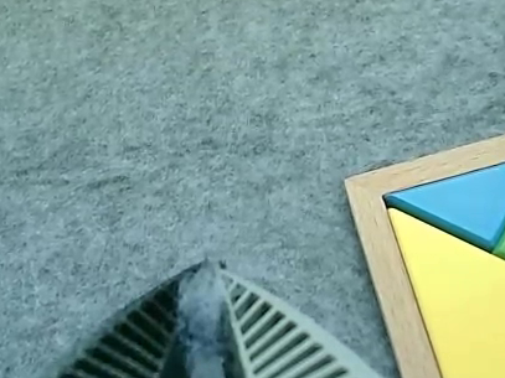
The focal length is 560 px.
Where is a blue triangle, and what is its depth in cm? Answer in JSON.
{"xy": [472, 206], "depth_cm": 16.8}
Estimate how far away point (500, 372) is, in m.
0.15
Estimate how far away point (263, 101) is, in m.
0.21
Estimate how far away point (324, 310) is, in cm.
17.2
